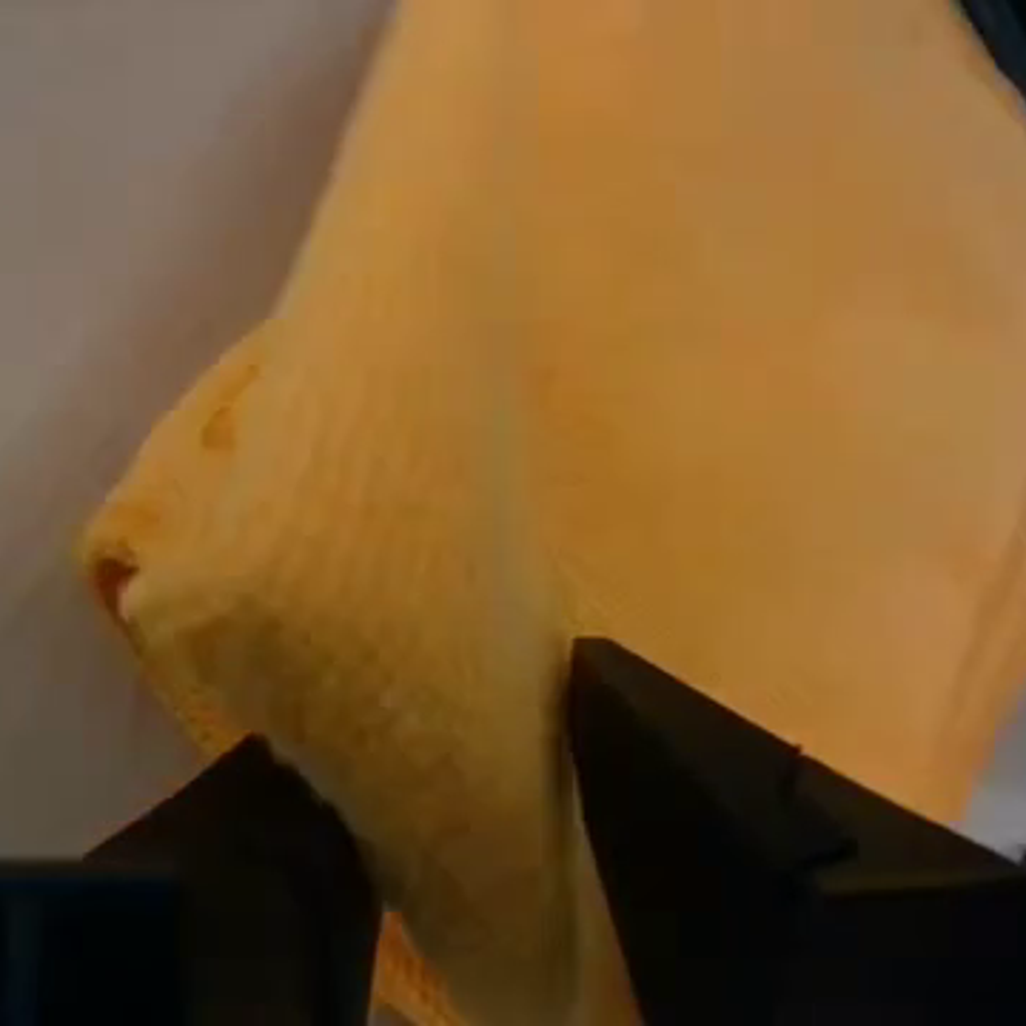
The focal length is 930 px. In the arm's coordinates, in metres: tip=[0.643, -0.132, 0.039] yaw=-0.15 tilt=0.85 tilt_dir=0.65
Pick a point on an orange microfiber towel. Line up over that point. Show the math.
Orange microfiber towel: at (659, 397)
Going straight down, the gripper lands at: (377, 688)
Error right in the image ≈ 0.047 m
Error up in the image ≈ 0.049 m
Image right, in the arm's axes = (cos(yaw), sin(yaw)) = (cos(-0.15), sin(-0.15)) = (0.989, -0.149)
Image up, in the arm's axes = (-sin(yaw), cos(yaw)) = (0.149, 0.989)
Move = error right × image right + error up × image up = 0.047 × (0.989, -0.149) + 0.049 × (0.149, 0.989) = (0.054, 0.041) m
New position = tip + move = (0.643, -0.132) + (0.054, 0.041) = (0.697, -0.091) m
Length of the move = √(0.054² + 0.041²) = 0.068 m
Lined up before the move (within 0.02 m)? 0.068 ≥ 0.02, so no
